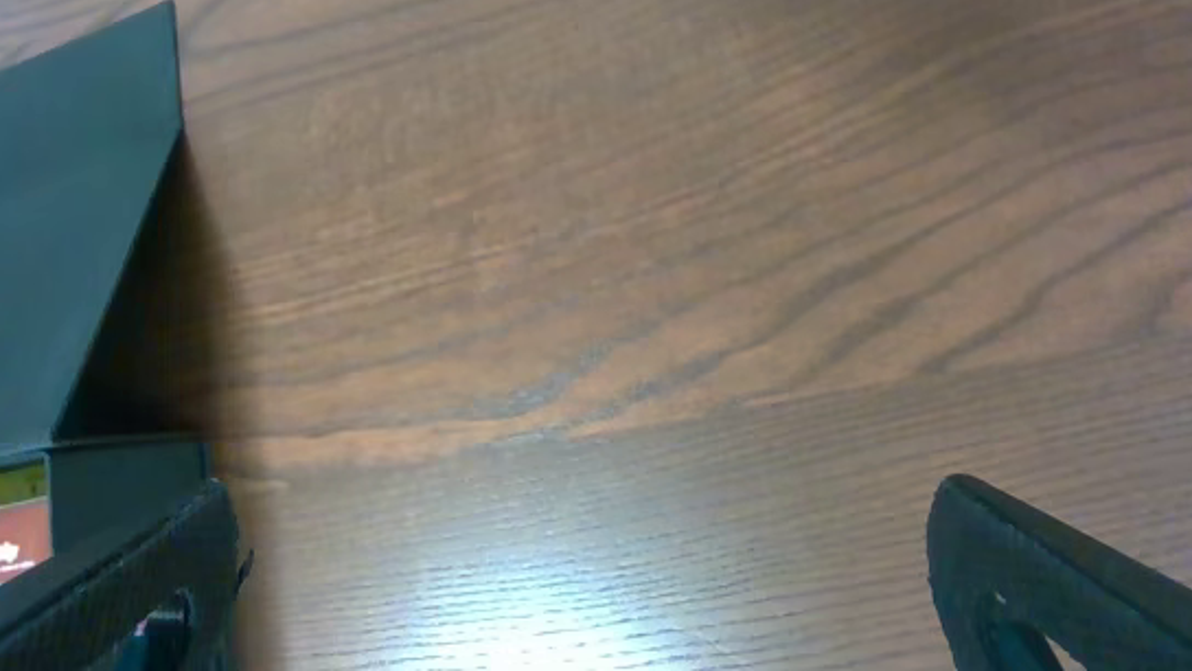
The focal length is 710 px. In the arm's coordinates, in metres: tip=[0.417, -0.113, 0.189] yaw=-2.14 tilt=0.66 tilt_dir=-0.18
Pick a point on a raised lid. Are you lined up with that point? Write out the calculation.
Raised lid: at (29, 242)
Going straight down, the gripper lands at: (715, 442)
Error right in the picture ≈ -0.349 m
Error up in the picture ≈ 0.097 m
Picture right, in the arm's axes = (cos(yaw), sin(yaw)) = (cos(-2.14), sin(-2.14)) = (-0.539, -0.842)
Picture up, in the arm's axes = (-sin(yaw), cos(yaw)) = (0.842, -0.539)
Move = error right × picture right + error up × picture up = -0.349 × (-0.539, -0.842) + 0.097 × (0.842, -0.539) = (0.270, 0.242) m
Target = tip + move = (0.417, -0.113) + (0.270, 0.242) = (0.687, 0.129) m
Distance to move = √(0.270² + 0.242²) = 0.363 m
Lined up (within 0.02 m)? 0.363 ≥ 0.02, so no
